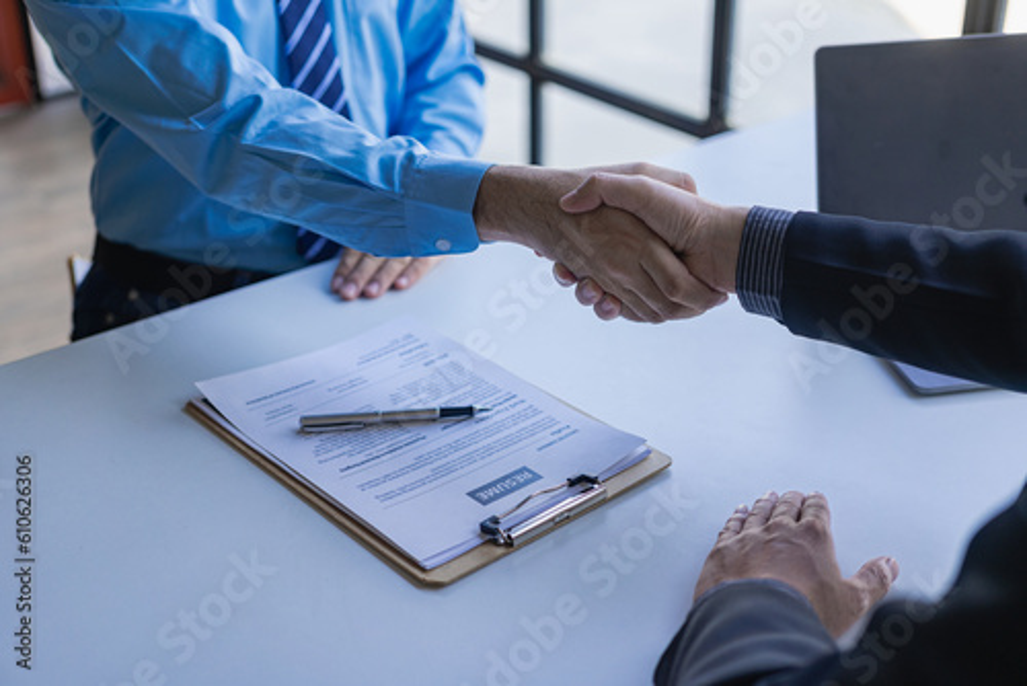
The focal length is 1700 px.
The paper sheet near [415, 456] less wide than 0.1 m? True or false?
False
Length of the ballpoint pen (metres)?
0.15
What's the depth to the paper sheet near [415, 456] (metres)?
1.32
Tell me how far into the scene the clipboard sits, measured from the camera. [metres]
1.22
